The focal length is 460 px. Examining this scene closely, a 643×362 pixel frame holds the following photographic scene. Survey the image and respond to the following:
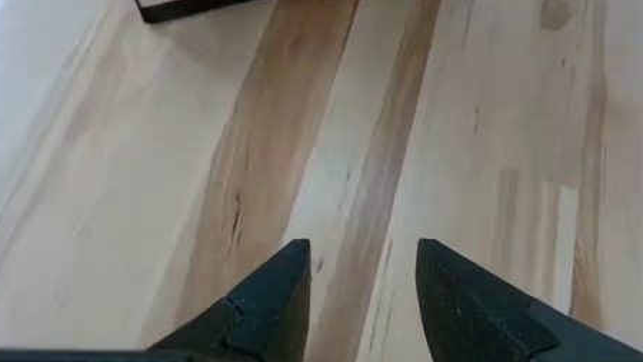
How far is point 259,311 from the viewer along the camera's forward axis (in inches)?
2.74

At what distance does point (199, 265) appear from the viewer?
0.200m

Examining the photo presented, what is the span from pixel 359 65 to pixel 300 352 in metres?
0.183

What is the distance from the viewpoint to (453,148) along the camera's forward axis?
0.228 metres

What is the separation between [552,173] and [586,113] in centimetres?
4.3

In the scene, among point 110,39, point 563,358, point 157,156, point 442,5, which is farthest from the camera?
point 442,5

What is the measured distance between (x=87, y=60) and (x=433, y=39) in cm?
18.0

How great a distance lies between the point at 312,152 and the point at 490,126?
9.2cm

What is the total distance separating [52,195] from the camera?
0.207m

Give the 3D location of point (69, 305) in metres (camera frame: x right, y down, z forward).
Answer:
(-0.104, 0.051, 0.191)

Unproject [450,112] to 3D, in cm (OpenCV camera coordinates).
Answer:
(6.6, -3.5, 23.5)

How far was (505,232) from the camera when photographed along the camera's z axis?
0.214 meters

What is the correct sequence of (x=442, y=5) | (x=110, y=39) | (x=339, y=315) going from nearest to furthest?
(x=339, y=315)
(x=110, y=39)
(x=442, y=5)

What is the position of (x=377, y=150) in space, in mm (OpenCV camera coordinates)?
(28, -15, 225)

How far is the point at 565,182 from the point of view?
22.5cm

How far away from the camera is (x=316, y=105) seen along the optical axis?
0.760 ft

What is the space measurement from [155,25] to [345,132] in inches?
4.54

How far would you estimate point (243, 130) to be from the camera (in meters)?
0.224

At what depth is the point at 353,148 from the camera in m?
0.225

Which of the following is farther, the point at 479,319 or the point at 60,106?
the point at 60,106

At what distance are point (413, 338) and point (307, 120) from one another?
11.1 cm

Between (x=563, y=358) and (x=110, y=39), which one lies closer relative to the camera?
(x=563, y=358)

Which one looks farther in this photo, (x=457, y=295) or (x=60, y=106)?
(x=60, y=106)
